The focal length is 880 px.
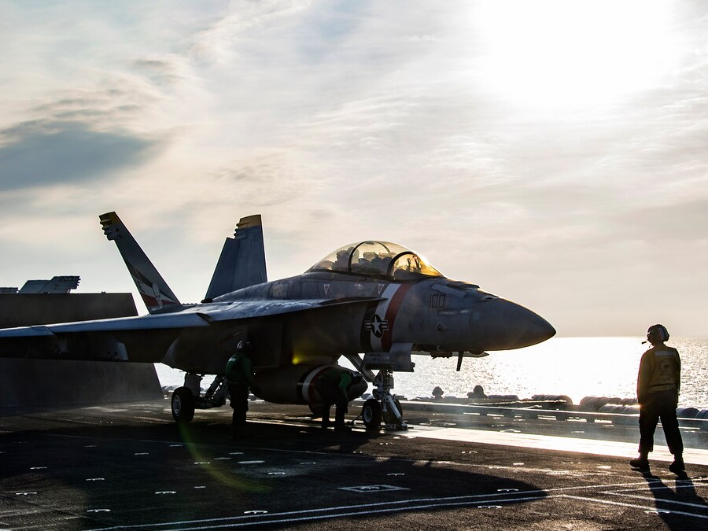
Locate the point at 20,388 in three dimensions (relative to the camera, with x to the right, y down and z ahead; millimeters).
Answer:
(-12129, 4471, 31773)

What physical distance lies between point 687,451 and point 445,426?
6584 millimetres

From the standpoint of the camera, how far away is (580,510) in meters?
9.02

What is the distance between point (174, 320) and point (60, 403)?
13249 mm

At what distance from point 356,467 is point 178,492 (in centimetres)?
310

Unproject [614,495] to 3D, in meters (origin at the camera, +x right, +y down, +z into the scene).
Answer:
(2.93, 2.58, 9.96)

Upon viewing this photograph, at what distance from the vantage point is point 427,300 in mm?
17427

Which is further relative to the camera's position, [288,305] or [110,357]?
[110,357]

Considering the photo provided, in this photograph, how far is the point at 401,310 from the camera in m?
17.8

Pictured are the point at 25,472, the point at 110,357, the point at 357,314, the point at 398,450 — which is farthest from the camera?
the point at 110,357

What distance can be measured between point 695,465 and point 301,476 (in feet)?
18.8

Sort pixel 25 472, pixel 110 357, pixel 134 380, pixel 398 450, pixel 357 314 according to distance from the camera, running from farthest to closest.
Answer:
pixel 134 380, pixel 110 357, pixel 357 314, pixel 398 450, pixel 25 472

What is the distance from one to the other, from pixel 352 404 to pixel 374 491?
779 inches

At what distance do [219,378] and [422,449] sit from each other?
9379 mm

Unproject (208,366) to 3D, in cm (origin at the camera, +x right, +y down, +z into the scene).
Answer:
(-353, 244, 2124)

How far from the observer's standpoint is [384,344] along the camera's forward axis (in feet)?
59.6

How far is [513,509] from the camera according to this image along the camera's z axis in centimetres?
907

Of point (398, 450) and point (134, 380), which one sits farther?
point (134, 380)

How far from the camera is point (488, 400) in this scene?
112ft

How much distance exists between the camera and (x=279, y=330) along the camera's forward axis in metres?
19.7

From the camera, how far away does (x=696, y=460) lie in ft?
44.3

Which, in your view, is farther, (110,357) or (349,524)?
(110,357)

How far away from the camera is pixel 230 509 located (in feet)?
29.7
